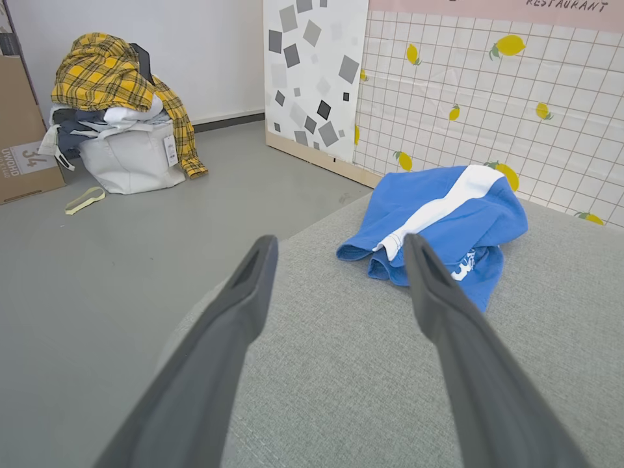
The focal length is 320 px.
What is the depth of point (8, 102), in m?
0.966
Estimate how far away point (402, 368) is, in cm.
23.5
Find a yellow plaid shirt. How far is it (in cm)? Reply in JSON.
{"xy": [107, 77], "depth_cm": 94.8}
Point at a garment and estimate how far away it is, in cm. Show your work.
Position in the image: (439, 221)
Edges: (373, 192), (503, 260)
Span in pixels = sqrt((503 - 373)^2 + (260 - 192)^2) = 147 px
True span: about 16.2 cm
Depth = focal length * true span / span in pixels = 320 * 16.2 / 147 = 35.3 cm
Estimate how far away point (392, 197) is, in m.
0.384
